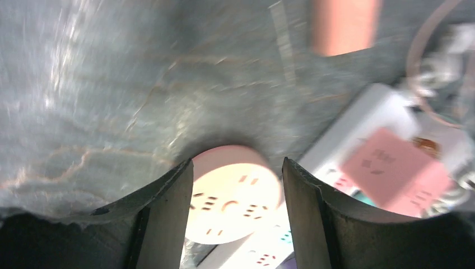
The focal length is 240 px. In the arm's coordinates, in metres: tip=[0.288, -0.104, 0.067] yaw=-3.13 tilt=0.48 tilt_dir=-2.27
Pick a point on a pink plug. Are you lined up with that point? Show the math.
Pink plug: at (401, 177)
Going straight down, the gripper lands at: (212, 118)
Offset right in the image ≈ 0.141 m
Offset up in the image ≈ -0.041 m
Image right, in the arm's axes = (cos(yaw), sin(yaw)) = (cos(-3.13), sin(-3.13)) = (-1.000, -0.012)
Image up, in the arm's axes = (-sin(yaw), cos(yaw)) = (0.012, -1.000)
Move = offset right · image right + offset up · image up = 0.141 · (-1.000, -0.012) + (-0.041) · (0.012, -1.000) = (-0.141, 0.039) m
New position = tip + move = (0.288, -0.104) + (-0.141, 0.039) = (0.147, -0.065) m
Distance to move = √((-0.141)² + 0.039²) = 0.146 m
Lined up (within 0.02 m)? 0.146 ≥ 0.02, so no
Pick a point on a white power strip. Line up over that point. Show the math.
White power strip: at (261, 250)
Going straight down, the gripper lands at: (212, 118)
Offset right in the image ≈ 0.041 m
Offset up in the image ≈ -0.160 m
Image right, in the arm's axes = (cos(yaw), sin(yaw)) = (cos(-3.13), sin(-3.13)) = (-1.000, -0.012)
Image up, in the arm's axes = (-sin(yaw), cos(yaw)) = (0.012, -1.000)
Move = offset right · image right + offset up · image up = 0.041 · (-1.000, -0.012) + (-0.160) · (0.012, -1.000) = (-0.043, 0.160) m
New position = tip + move = (0.288, -0.104) + (-0.043, 0.160) = (0.245, 0.056) m
Distance to move = √((-0.043)² + 0.160²) = 0.166 m
Lined up to begin with (within 0.02 m)? 0.166 ≥ 0.02, so no
